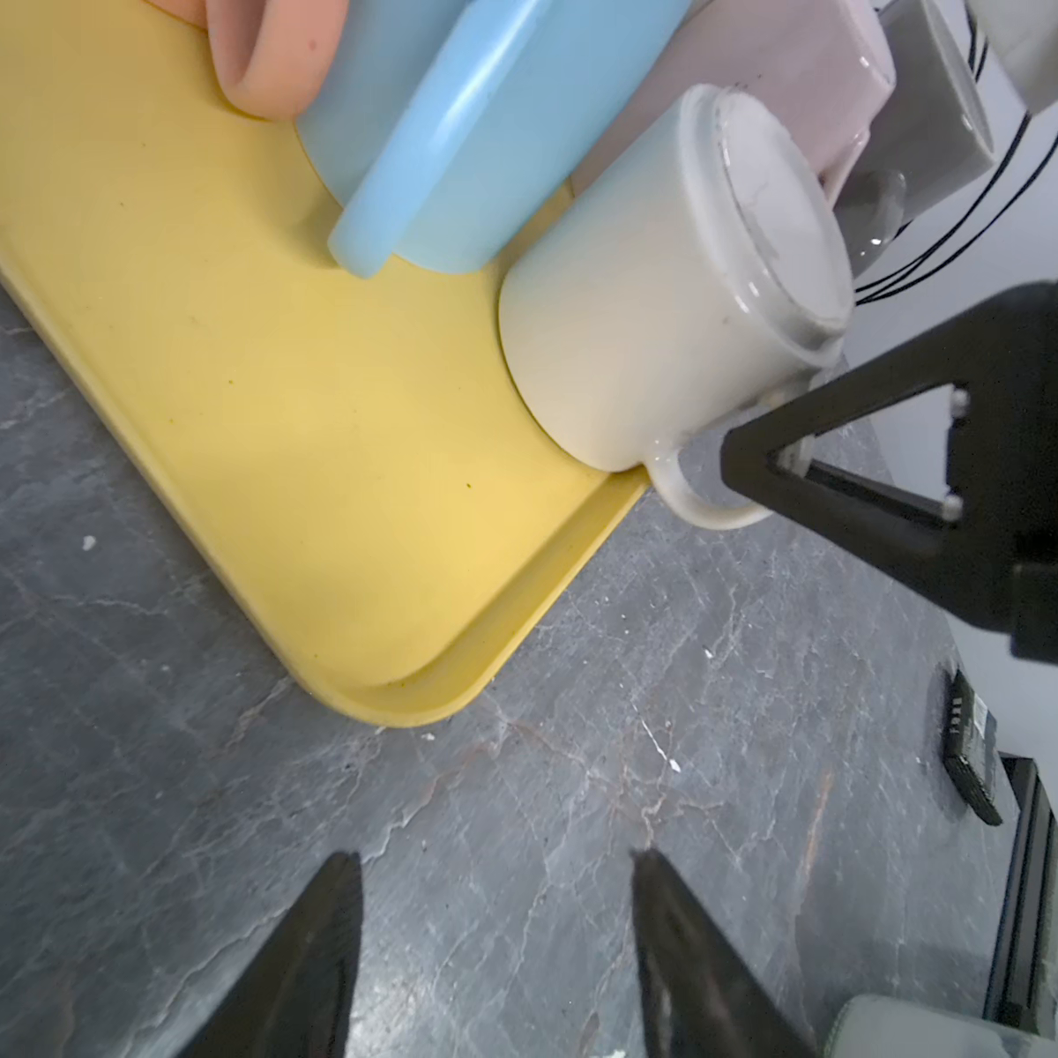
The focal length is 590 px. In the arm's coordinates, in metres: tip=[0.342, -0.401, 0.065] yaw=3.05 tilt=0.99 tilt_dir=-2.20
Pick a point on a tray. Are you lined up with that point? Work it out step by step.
Tray: pixel (207, 367)
Spot straight below the gripper: (339, 846)
Error right in the picture ≈ -0.044 m
Error up in the picture ≈ 0.099 m
Picture right, in the arm's axes = (cos(yaw), sin(yaw)) = (cos(3.05), sin(3.05)) = (-0.996, 0.091)
Picture up, in the arm's axes = (-sin(yaw), cos(yaw)) = (-0.091, -0.996)
Move = error right × picture right + error up × picture up = -0.044 × (-0.996, 0.091) + 0.099 × (-0.091, -0.996) = (0.035, -0.103) m
Goal = tip + move = (0.342, -0.401) + (0.035, -0.103) = (0.377, -0.504) m
Length of the move = √(0.035² + (-0.103)²) = 0.109 m
Lined up (within 0.02 m)? 0.109 ≥ 0.02, so no
